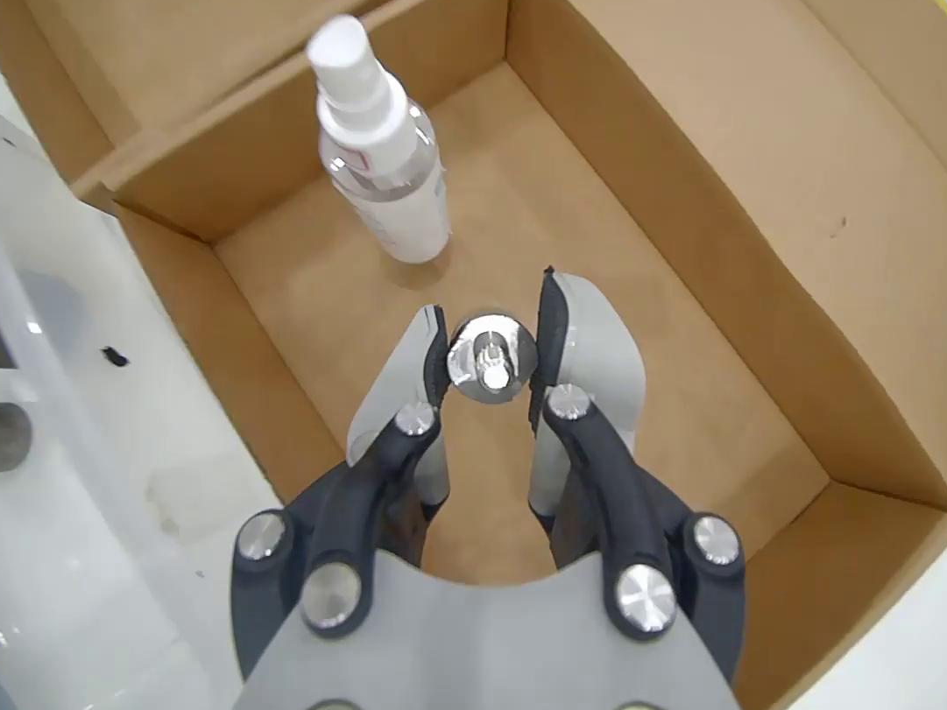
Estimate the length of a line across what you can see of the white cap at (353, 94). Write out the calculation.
Actual size ≈ 4.2 cm
Edges: (314, 35), (400, 166)
Size in pixels = sqrt((400 - 314)^2 + (166 - 35)^2) = 157 px
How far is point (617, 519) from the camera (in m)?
0.067
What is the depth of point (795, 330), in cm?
18.4
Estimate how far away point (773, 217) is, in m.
0.176
